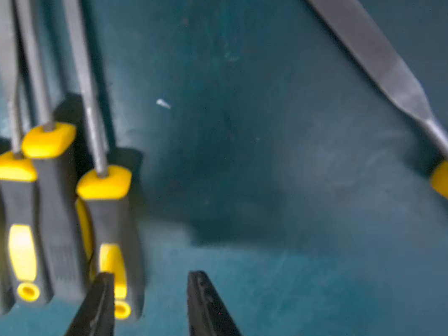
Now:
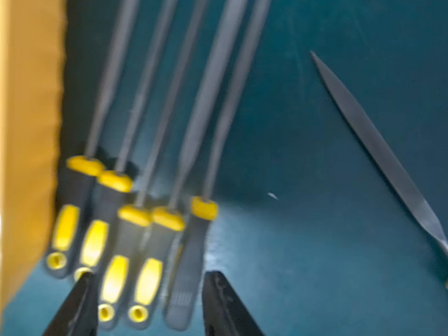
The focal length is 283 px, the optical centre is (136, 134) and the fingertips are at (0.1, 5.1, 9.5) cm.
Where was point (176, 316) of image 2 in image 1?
[70, 285]
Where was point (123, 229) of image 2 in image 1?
out of view
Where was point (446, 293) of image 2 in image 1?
[431, 194]
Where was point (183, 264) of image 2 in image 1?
[47, 222]
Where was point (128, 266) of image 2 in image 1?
out of view
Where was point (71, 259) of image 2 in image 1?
out of view
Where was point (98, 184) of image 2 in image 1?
out of view
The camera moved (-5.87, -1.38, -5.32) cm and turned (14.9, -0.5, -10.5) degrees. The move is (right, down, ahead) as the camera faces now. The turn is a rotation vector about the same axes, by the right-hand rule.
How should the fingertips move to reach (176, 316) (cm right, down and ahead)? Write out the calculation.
Match in image 1: (70, 285)
Lens distortion: small
Corrected for the turn = (70, 285) rotated by (-14.9, 0.5, 10.5) degrees = (21, 378)
Disparity in x = 21 - 176 = -155 px
Pixels from centre = 21 - 136 = -115 px
Depth = (focal length × move right - pixels from centre × move ahead) / disparity = (283 × (-5.87) - (-115) × (-5.32)) / (-155) = (-1661.21 - 611.8) / (-155) = -2273.01 / (-155) = 14.7 cm
Right of the camera ≈ 2.1 cm
Down from the camera ≈ 8.9 cm
Offset = (right, down, depth) - fingertips = (2.1, 8.9, 14.7) - (0.1, 5.1, 9.5) = (2.0, 3.8, 5.2) cm
Between the fingers? no
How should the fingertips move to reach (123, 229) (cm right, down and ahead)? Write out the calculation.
Match in image 1: out of view, so can't triangulate
Estimated depth ≈ 14.0 cm
Right of the camera ≈ -0.6 cm
Down from the camera ≈ 4.4 cm
Offset = (right, down, depth) - fingertips = (-0.6, 4.4, 14.0) - (0.1, 5.1, 9.5) = (-0.7, -0.7, 4.5) cm
Between the fingers? no
